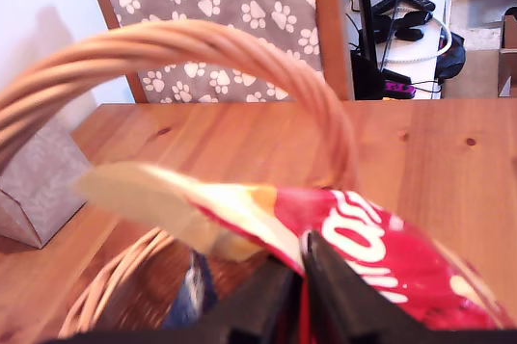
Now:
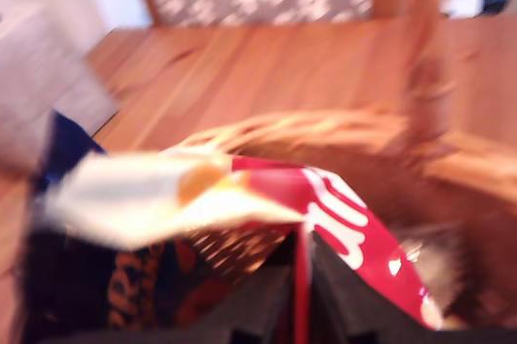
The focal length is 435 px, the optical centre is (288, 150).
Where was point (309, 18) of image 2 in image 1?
[274, 98]
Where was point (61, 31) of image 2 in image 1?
[57, 119]
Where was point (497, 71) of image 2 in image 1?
[426, 149]
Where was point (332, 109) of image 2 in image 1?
[291, 182]
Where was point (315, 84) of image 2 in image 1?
[278, 159]
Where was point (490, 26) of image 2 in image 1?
[421, 109]
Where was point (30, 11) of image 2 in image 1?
hidden
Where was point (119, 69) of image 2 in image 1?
[105, 144]
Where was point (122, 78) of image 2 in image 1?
[108, 152]
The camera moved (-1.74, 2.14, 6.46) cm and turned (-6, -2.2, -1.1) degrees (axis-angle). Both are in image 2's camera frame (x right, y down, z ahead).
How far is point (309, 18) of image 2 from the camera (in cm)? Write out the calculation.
Match in image 1: (274, 98)
Lens distortion: small
With the camera's turn undone = (274, 98) rotated by (6, 2.2, 1.1) degrees = (292, 51)
Disparity in y = 51 - 18 = 33 px
Pixels from centre = 51 - 150 = -99 px
Depth = (focal length * move down - pixels from centre * move ahead) / disparity = (435 * 2.14 - (-99) * 6.46) / 33 = (930.9 - (-639.54)) / 33 = 1570.44 / 33 = 47.6 cm
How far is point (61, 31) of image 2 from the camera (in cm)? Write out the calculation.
Match in image 1: (57, 119)
Lens distortion: small
With the camera's turn undone = (57, 119) rotated by (6, 2.2, 1.1) degrees = (76, 69)
Disparity in y = 69 - 31 = 38 px
Pixels from centre = 69 - 150 = -81 px
Depth = (focal length * move down - pixels from centre * move ahead) / disparity = (435 * 2.14 - (-81) * 6.46) / 38 = (930.9 - (-523.26)) / 38 = 1454.16 / 38 = 38.3 cm
